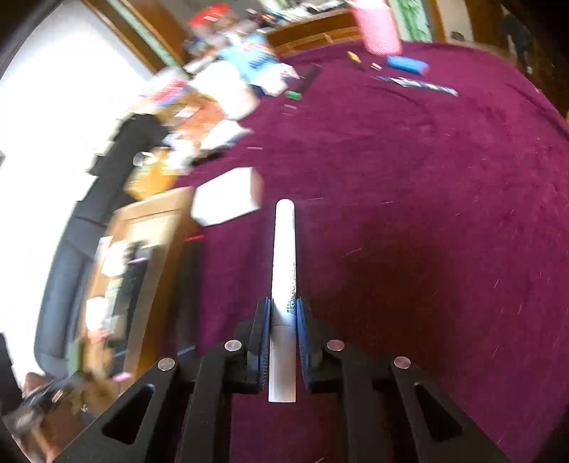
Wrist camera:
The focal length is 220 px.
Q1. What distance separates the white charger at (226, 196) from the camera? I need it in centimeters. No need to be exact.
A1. The white charger at (226, 196) sits about 20 cm away.

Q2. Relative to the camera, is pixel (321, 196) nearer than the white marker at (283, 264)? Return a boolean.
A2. false

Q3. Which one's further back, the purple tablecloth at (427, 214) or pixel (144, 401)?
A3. It would be the purple tablecloth at (427, 214).

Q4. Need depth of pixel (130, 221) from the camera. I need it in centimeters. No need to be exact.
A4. I'd estimate 32 cm.

